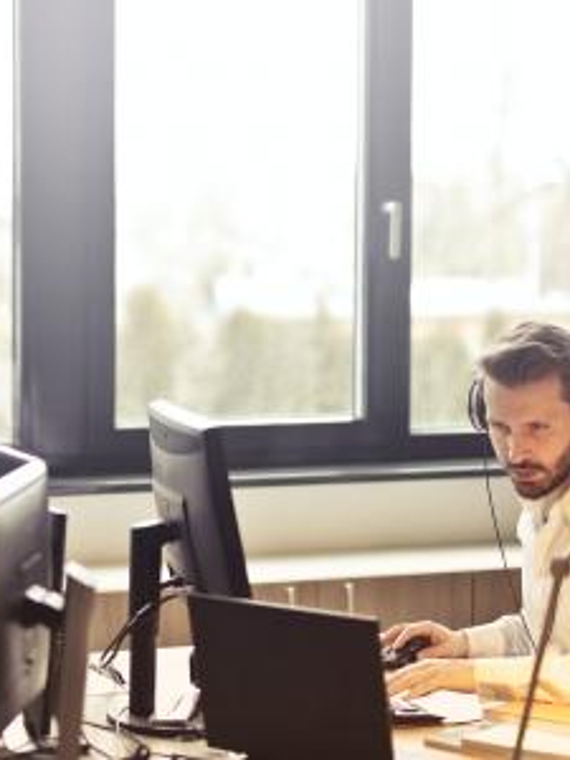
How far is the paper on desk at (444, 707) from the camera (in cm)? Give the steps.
Edge pixels: (406, 705), (482, 705)
Physical size ≈ 10.8 cm
Apparent size = 482 - 406 = 76 px
Focal length ≈ 1940 px
Depth = focal length · physical size / apparent size = 1940 · 10.8 / 76 = 275.7 cm
